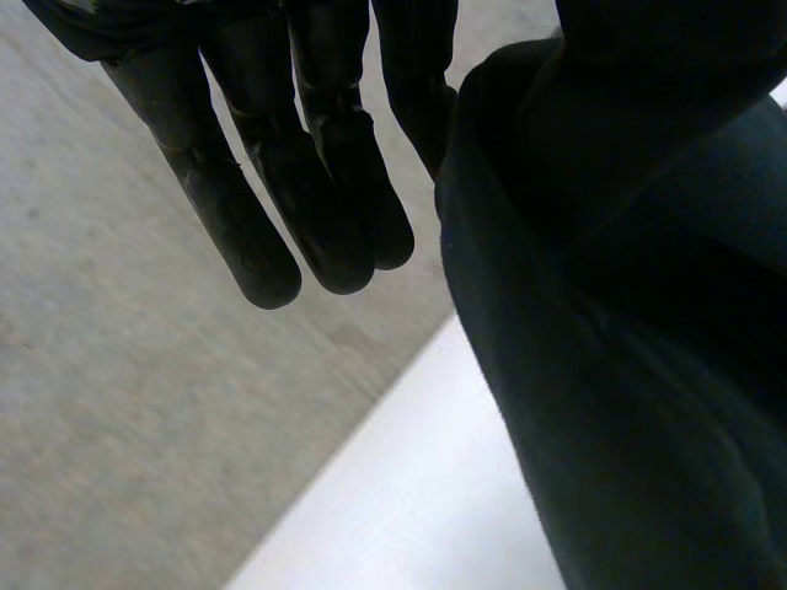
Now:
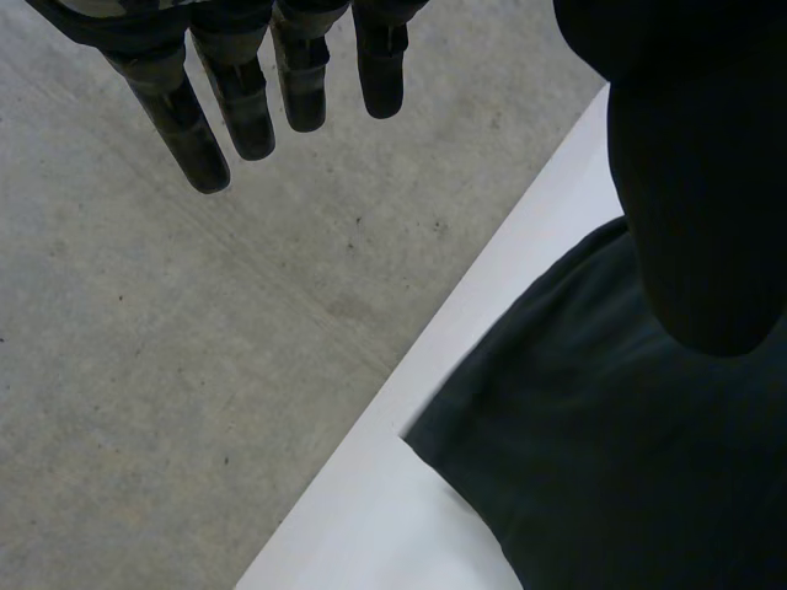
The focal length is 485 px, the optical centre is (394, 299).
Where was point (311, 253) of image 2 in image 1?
[318, 285]
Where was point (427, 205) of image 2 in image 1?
[425, 247]
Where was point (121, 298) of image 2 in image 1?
[141, 314]
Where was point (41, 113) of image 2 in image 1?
[82, 138]
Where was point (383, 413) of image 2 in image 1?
[374, 437]
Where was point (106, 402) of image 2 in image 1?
[120, 410]
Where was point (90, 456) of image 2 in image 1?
[101, 460]
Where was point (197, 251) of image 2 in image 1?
[214, 275]
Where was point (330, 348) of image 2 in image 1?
[328, 373]
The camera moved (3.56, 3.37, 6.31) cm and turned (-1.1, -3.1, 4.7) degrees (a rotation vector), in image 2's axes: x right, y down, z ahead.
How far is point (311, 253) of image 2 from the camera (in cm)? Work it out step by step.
Match in image 1: (318, 285)
Lens distortion: small
With the camera's turn undone = (318, 285) rotated by (1.1, 3.1, -4.7) degrees = (343, 281)
Parallax in x = 343 − 311 = 32 px
Pixels from centre = 343 − 394 = -51 px
Depth = (focal length × move right − pixels from centre × move ahead) ÷ parallax = (485 × 3.56 − (-51) × 6.31) ÷ 32 = (1726.6 − (-321.81)) ÷ 32 = 2048.41 ÷ 32 = 64.0 cm
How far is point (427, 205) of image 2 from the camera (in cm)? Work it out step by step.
Match in image 1: (425, 247)
Lens distortion: small
With the camera's turn undone = (425, 247) rotated by (1.1, 3.1, -4.7) degrees = (447, 234)
Parallax in y = 234 − 205 = 29 px
Pixels from centre = 234 − 299 = -65 px
Depth = (focal length × move down − pixels from centre × move ahead) ÷ parallax = (485 × 3.37 − (-65) × 6.31) ÷ 29 = (1634.45 − (-410.15)) ÷ 29 = 2044.6 ÷ 29 = 70.5 cm
